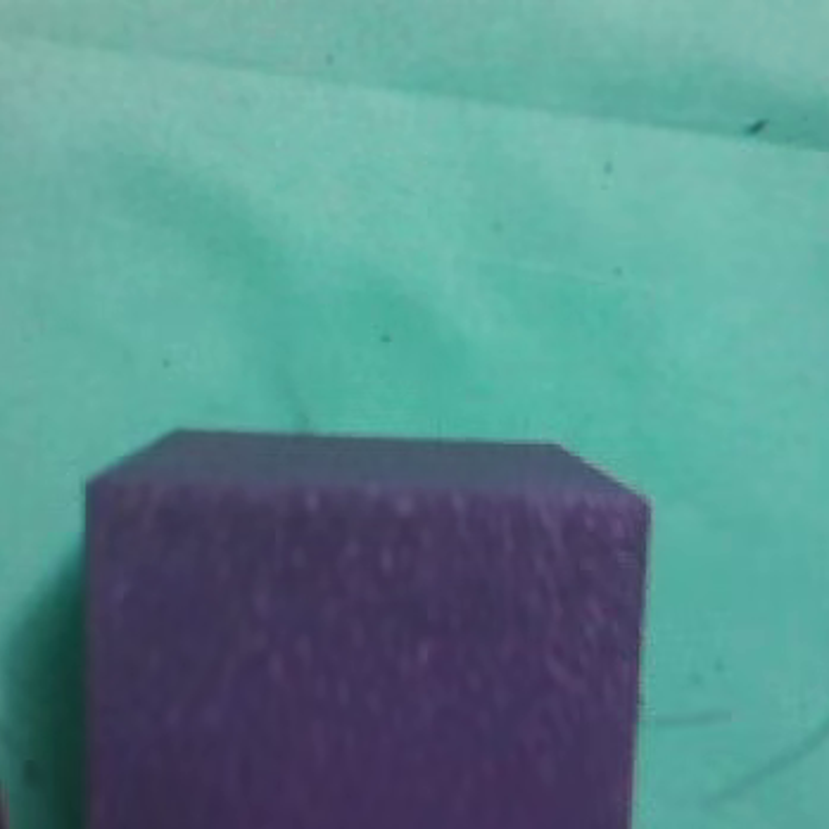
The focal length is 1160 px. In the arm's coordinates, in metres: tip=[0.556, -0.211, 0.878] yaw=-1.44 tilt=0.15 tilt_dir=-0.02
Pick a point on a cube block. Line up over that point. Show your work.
Cube block: pixel (364, 756)
Where the gripper would land: (421, 771)
Offset right in the picture ≈ -0.006 m
Offset up in the picture ≈ 0.002 m
Picture right, in the arm's axes = (cos(yaw), sin(yaw)) = (cos(-1.44), sin(-1.44)) = (0.130, -0.991)
Picture up, in the arm's axes = (-sin(yaw), cos(yaw)) = (0.991, 0.130)
Move = offset right × picture right + offset up × picture up = -0.006 × (0.130, -0.991) + 0.002 × (0.991, 0.130) = (0.001, 0.006) m
Target = tip + move = (0.556, -0.211) + (0.001, 0.006) = (0.557, -0.205) m
Distance to move = √(0.001² + 0.006²) = 0.006 m
Lined up already (within 0.02 m)? 0.006 < 0.02, so yes
